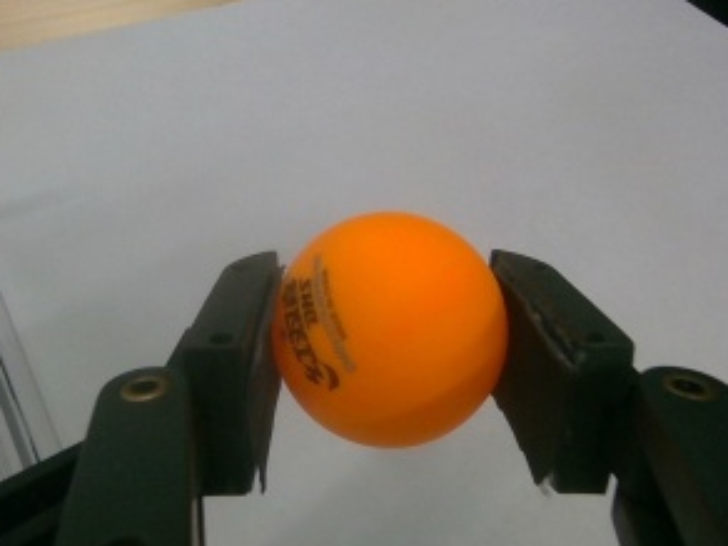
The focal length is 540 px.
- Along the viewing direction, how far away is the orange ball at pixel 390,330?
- 2.7 inches
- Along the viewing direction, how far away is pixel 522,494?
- 8.3 inches
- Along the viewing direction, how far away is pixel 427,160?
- 12.0 inches
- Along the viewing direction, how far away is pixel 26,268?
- 8.5 inches
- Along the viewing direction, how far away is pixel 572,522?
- 8.2 inches
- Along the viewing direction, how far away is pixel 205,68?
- 12.1 inches
